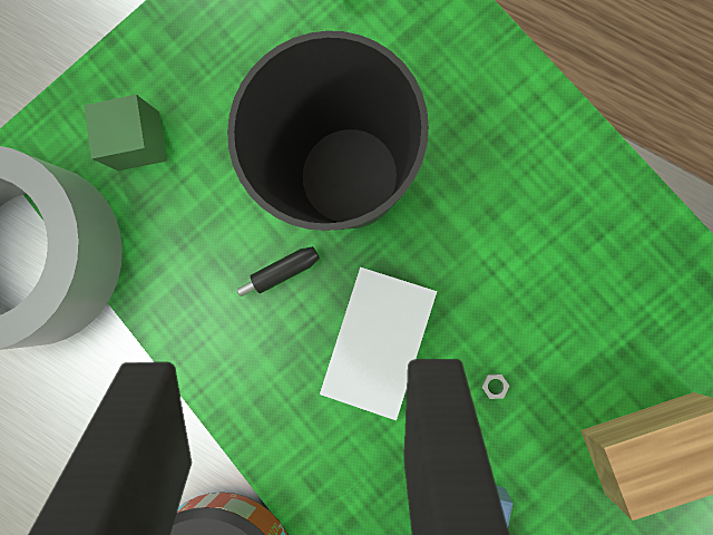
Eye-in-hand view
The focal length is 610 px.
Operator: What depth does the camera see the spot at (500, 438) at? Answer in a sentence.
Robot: From where the picture was taken, the spot at (500, 438) is about 33.8 cm away.
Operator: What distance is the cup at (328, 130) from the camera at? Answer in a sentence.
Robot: Looking through the camera, the cup at (328, 130) is about 34.8 cm away.
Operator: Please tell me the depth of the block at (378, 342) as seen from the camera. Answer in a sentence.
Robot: The block at (378, 342) has a depth from the camera of 32.4 cm.
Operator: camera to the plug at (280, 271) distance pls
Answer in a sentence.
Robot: The distance from the camera to the plug at (280, 271) comes out to 34.2 cm.
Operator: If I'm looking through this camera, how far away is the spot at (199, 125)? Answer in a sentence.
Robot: In this image, the depth of the spot at (199, 125) is roughly 36.5 cm.
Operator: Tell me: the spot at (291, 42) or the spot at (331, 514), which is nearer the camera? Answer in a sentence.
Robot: Between the spot at (291, 42) and the spot at (331, 514), the one more in the foreground is the spot at (291, 42).
